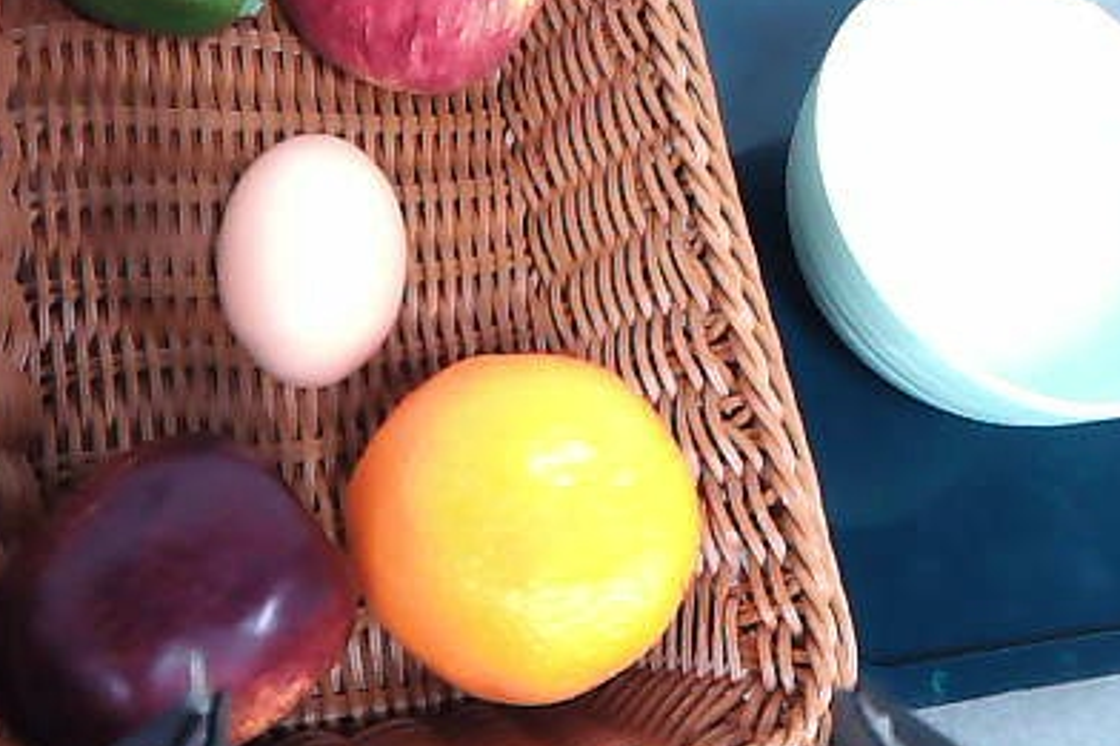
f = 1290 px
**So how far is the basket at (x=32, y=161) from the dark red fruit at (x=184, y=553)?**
12.8 centimeters

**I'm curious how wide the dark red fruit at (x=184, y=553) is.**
6.5 centimeters

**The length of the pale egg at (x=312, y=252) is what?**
5.9 centimeters

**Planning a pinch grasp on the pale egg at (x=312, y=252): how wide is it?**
4.2 centimeters

